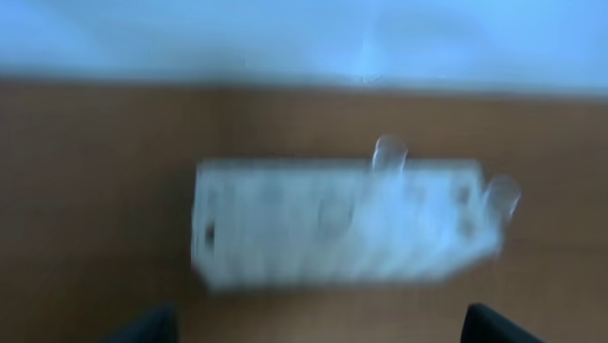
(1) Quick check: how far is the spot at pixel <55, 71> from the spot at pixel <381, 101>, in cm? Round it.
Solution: about 31 centimeters
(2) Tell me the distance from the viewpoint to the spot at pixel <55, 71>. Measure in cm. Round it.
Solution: about 36 centimeters
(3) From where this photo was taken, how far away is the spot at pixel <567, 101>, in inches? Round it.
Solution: about 16 inches
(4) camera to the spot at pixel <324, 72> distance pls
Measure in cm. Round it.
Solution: about 37 centimeters
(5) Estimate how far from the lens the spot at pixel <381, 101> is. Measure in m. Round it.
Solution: about 0.39 meters
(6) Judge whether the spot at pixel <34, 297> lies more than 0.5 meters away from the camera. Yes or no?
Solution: no
